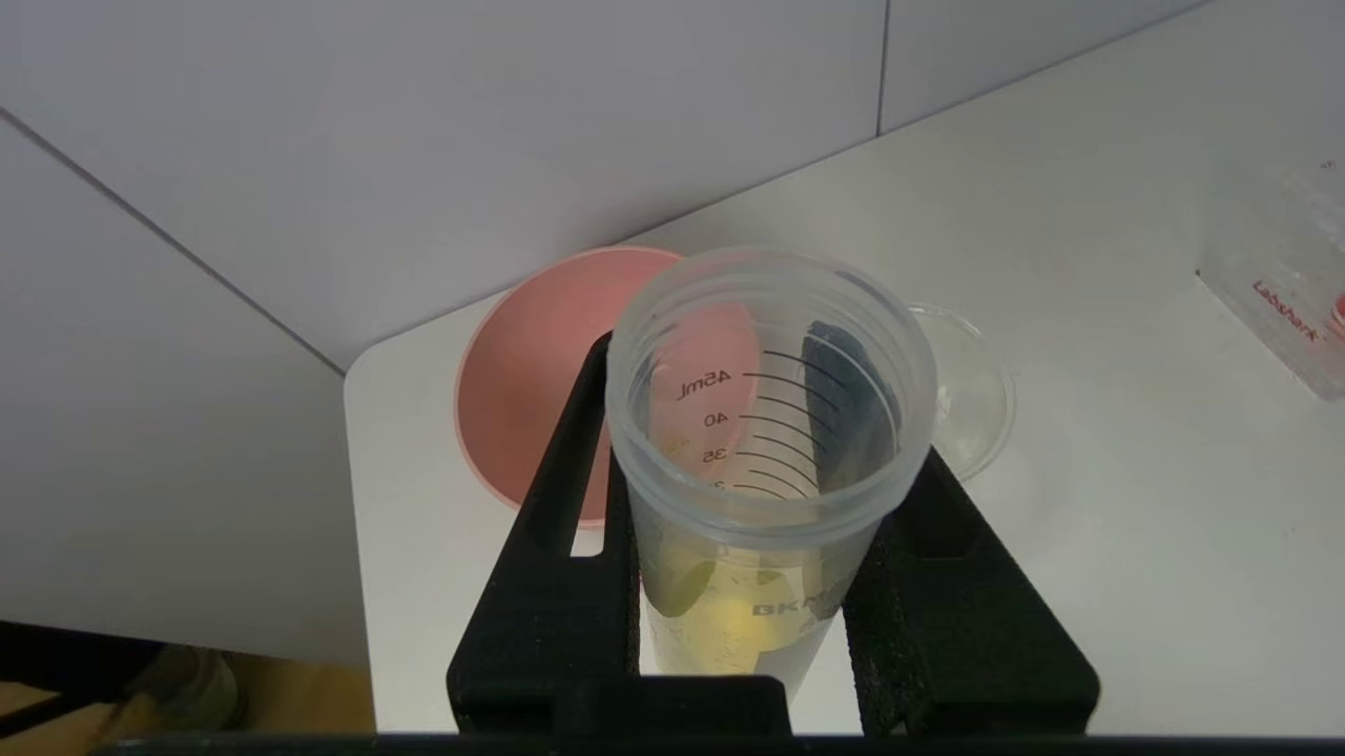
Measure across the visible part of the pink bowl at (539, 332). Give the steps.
Actual size ≈ 13.1 cm
Edges: (469, 463), (608, 248)
Size in pixels = √((608 − 469)² + (463 − 248)²) = 256 px
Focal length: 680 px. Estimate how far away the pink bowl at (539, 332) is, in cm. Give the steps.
Distance from the camera = focal length × actual size ÷ size in pixels = 680 × 13.1 ÷ 256 = 34.8 cm
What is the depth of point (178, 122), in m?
0.294
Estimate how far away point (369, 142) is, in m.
0.335
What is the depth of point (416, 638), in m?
0.366
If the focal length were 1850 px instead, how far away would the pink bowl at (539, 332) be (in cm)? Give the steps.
Distance from the camera = focal length × actual size ÷ size in pixels = 1850 × 13.1 ÷ 256 = 94.7 cm
